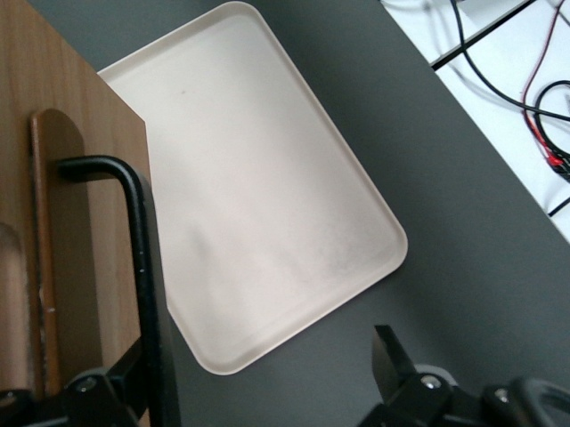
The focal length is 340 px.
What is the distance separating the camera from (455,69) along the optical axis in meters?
0.44

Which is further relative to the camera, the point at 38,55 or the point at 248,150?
the point at 248,150

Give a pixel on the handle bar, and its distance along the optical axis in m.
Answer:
[138,240], 0.122 m

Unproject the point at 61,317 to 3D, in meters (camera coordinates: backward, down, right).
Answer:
(-0.123, 0.038, -0.083)

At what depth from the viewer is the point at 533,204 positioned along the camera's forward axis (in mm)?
408

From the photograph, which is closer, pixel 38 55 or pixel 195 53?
pixel 38 55

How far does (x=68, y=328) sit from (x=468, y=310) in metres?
0.40

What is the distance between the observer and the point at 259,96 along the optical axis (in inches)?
16.36

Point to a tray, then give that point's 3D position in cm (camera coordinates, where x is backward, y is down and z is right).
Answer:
(268, 197), at (-40.1, -2.0, -2.4)

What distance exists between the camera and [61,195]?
13.7 cm

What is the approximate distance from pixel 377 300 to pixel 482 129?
252 mm

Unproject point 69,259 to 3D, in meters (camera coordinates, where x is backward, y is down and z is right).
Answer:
(-0.135, 0.018, -0.087)

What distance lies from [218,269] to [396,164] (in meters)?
0.24

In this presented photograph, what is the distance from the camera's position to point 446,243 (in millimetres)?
399

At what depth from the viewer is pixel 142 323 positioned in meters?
0.12

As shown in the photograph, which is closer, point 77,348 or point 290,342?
point 77,348

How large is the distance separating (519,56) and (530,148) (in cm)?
12.3

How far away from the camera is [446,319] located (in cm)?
38.8

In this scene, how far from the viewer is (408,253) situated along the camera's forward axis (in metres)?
0.40
